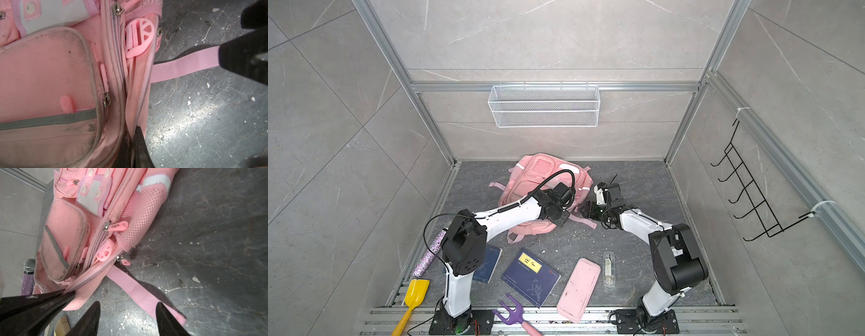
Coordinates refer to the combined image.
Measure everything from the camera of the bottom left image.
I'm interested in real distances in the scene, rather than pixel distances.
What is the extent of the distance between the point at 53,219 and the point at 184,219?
0.993 ft

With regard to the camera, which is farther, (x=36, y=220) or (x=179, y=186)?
(x=36, y=220)

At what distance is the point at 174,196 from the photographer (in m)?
0.151

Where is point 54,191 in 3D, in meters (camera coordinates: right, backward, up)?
(-0.217, -0.269, 0.163)

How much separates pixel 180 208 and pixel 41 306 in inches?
9.02

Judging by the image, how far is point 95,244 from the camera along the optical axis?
0.151 meters

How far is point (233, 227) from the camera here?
0.112 meters

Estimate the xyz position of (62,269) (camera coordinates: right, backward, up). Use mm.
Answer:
(-131, -181, -32)

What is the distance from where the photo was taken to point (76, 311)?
0.841 ft

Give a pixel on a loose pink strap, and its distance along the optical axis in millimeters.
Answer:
[130, 284], 175 millimeters

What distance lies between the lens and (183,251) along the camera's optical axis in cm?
13.7

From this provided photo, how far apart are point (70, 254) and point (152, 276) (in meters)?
0.157

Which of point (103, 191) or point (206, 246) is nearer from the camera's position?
point (206, 246)

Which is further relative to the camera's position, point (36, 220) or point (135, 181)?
point (36, 220)

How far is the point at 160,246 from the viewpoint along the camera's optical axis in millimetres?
155

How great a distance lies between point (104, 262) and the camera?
14.6 cm

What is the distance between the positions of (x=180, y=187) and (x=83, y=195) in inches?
7.59

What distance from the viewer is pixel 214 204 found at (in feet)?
0.404
